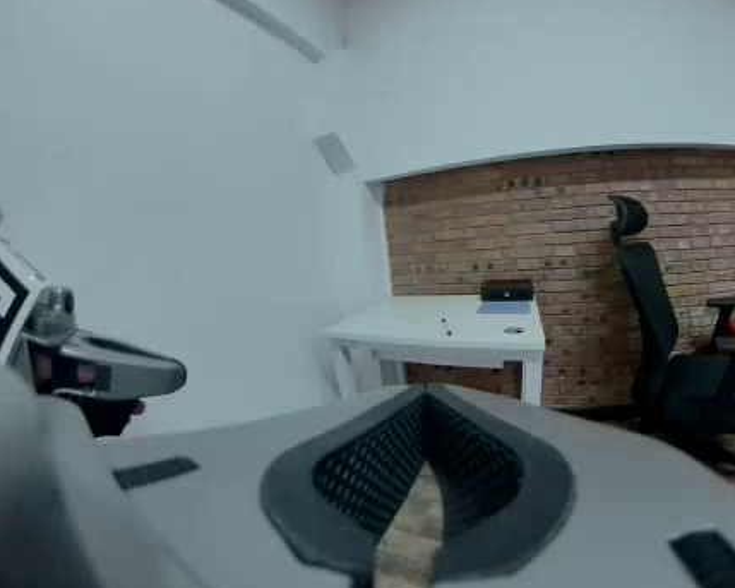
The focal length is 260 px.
Which of the spot at pixel (x=528, y=386) or the spot at pixel (x=290, y=271) is the shorter distance from the camera?
a. the spot at pixel (x=290, y=271)
b. the spot at pixel (x=528, y=386)

b. the spot at pixel (x=528, y=386)

does the spot at pixel (x=569, y=230) sit further than 200 cm away from the lens
a. No
b. Yes

a. No

Looking at this photo, what's the depth of the spot at pixel (x=533, y=239)?
a. 24.7 cm
b. 51.0 cm
c. 105.3 cm
d. 217.1 cm

c. 105.3 cm

If I'm looking through this camera, how far away is the spot at pixel (x=609, y=48)?
a. 235.1 cm
b. 51.6 cm
c. 24.2 cm
d. 110.1 cm

b. 51.6 cm

Give me the range from the camera to the spot at pixel (x=662, y=222).
a. 11.4 cm
b. 37.3 cm
c. 20.6 cm
d. 67.6 cm

d. 67.6 cm

